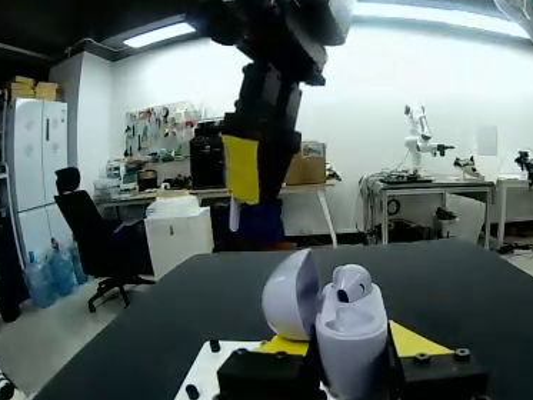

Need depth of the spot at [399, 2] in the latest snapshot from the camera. 2.29 m
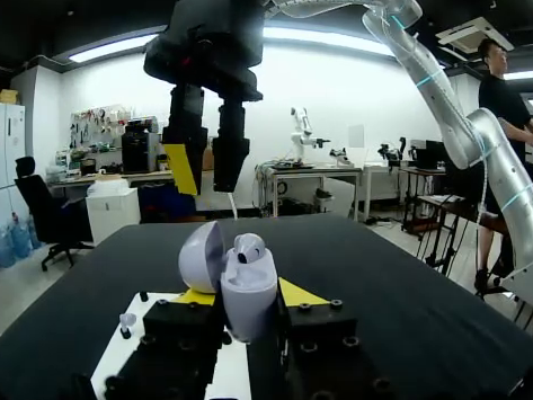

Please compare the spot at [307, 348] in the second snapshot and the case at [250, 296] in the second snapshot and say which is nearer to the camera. the spot at [307, 348] in the second snapshot
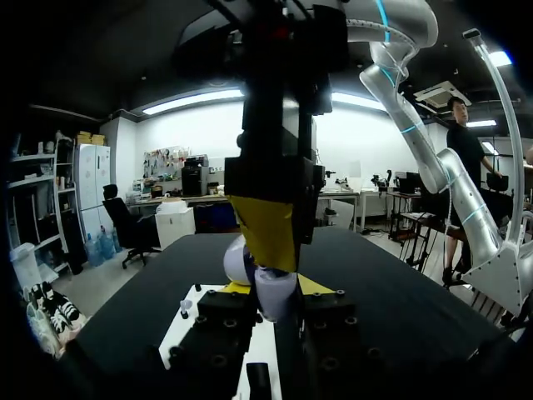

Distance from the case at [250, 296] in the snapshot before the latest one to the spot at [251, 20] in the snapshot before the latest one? 0.20 m
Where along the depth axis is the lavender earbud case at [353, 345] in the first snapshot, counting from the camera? 0.08 m
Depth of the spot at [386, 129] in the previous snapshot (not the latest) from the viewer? 3.20 m
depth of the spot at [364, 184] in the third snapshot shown 3.15 m
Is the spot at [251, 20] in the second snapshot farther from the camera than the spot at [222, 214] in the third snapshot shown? no
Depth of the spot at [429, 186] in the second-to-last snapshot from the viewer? 2.80 m
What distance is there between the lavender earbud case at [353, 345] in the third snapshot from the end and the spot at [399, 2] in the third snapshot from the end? 3.19 m
